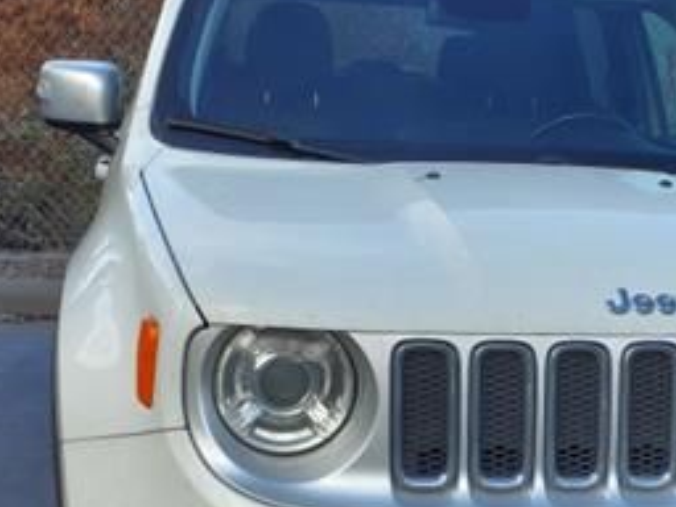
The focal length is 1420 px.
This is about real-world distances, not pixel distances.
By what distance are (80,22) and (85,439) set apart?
6523mm

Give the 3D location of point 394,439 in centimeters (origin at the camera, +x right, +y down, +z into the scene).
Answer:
(10, 32, 240)

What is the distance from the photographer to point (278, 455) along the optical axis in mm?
2446

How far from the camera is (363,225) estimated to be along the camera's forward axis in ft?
9.16

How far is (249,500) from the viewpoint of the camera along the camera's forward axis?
237 cm

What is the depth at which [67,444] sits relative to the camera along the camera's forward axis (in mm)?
2630

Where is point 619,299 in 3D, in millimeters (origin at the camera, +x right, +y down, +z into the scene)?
(500, 81, 2495)

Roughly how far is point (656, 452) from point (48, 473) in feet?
10.6

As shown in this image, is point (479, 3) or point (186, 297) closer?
point (186, 297)

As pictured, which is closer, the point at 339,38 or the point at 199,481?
the point at 199,481

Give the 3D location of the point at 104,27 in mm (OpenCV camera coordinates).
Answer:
(-1362, -1328, 8797)

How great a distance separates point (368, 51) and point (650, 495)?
5.68ft

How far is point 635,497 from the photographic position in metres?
2.43

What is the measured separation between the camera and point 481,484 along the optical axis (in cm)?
241

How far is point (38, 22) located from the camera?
28.9 ft

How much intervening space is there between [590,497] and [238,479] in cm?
60

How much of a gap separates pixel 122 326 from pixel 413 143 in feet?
3.60

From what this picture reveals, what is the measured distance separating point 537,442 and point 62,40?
6.85 meters

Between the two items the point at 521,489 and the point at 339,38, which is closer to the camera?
the point at 521,489

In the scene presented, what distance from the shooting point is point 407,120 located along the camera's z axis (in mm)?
3607

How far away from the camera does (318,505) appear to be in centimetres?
237
